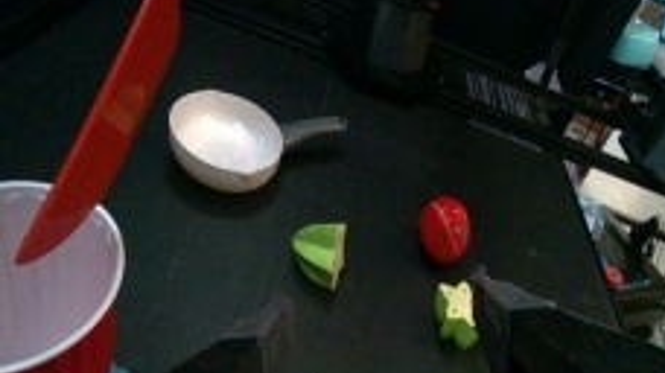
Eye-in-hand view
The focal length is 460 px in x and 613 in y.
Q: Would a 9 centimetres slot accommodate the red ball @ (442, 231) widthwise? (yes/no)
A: Yes.
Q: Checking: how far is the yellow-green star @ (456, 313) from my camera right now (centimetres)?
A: Approx. 43 centimetres.
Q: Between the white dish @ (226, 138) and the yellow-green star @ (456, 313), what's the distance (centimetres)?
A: Approx. 31 centimetres.
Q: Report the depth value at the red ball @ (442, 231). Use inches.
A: Approx. 19 inches.
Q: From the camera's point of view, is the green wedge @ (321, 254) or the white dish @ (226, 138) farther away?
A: The white dish.
